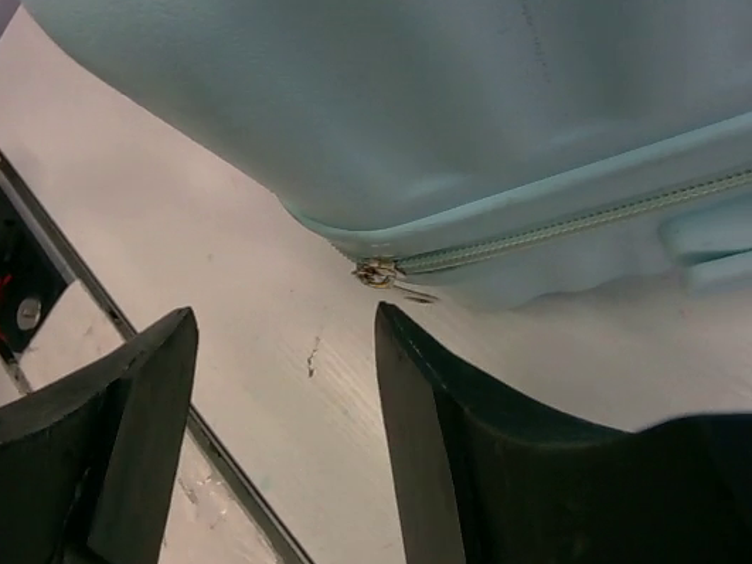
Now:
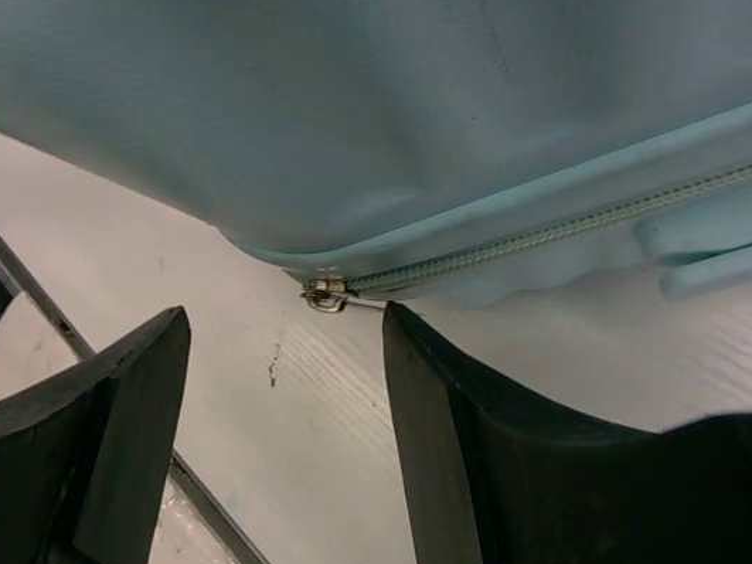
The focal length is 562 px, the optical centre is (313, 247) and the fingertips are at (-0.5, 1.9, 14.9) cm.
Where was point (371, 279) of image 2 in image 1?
[418, 259]
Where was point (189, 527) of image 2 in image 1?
[223, 505]
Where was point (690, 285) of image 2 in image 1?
[706, 281]
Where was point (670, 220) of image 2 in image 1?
[691, 220]
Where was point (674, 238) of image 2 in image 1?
[695, 238]
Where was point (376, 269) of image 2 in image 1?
[423, 250]
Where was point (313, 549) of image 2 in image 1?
[341, 531]
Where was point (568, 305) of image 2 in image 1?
[599, 310]
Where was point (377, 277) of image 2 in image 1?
[424, 257]
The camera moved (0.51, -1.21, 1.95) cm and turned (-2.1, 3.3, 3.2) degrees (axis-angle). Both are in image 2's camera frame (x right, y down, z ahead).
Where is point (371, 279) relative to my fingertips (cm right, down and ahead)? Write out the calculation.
Match in image 1: (418, 259)
Lens distortion: small
With the camera's turn undone = (418, 259) rotated by (2.1, -3.3, -3.2) degrees = (385, 233)
Parallax in y = 233 - 279 = -46 px
Pixels from centre = 233 - 247 = -14 px
Depth = (focal length × move down - pixels from centre × move ahead) / parallax = (562 × (-1.21) - (-14) × 1.95) / (-46) = (-680.02 - (-27.3)) / (-46) = -652.72 / (-46) = 14.2 cm
Right of the camera = (x - centre x) × depth / focal length = (371 - 313) × 14.2 / 562 = 1.5 cm
Down from the camera = (y - centre y) × depth / focal length = (279 - 247) × 14.2 / 562 = 0.8 cm
From the fingertips = (right, down, depth) - fingertips = (1.5, 0.8, 14.2) - (-0.5, 1.9, 14.9) = (2.0, -1.1, -0.7) cm
Would the fingertips close on that exact spot? maybe
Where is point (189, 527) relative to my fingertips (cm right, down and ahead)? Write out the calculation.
Match in image 1: (223, 505)
Lens distortion: small
With the camera's turn undone = (223, 505) rotated by (2.1, -3.3, -3.2) degrees = (205, 488)
Parallax in y = 488 - 527 = -39 px
Pixels from centre = 488 - 247 = 241 px
Depth = (focal length × move down - pixels from centre × move ahead) / parallax = (562 × (-1.21) - 241 × 1.95) / (-39) = (-680.02 - 469.95) / (-39) = -1149.97 / (-39) = 29.5 cm
Right of the camera ≈ -6.7 cm
Down from the camera ≈ 14.9 cm
From the fingertips = (right, down, depth) - fingertips = (-6.7, 14.9, 29.5) - (-0.5, 1.9, 14.9) = (-6.2, 13.0, 14.6) cm
Would the fingertips close on that exact spot? no
